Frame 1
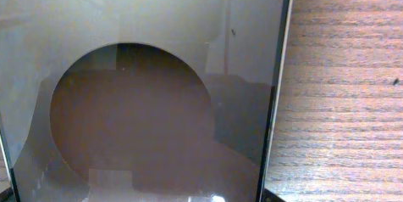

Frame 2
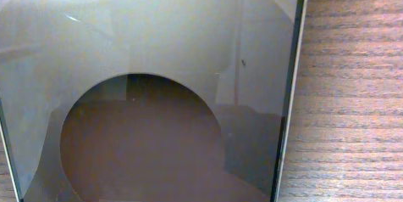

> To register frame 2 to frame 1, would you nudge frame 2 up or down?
up
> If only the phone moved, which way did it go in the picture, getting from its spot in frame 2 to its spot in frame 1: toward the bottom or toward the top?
toward the top
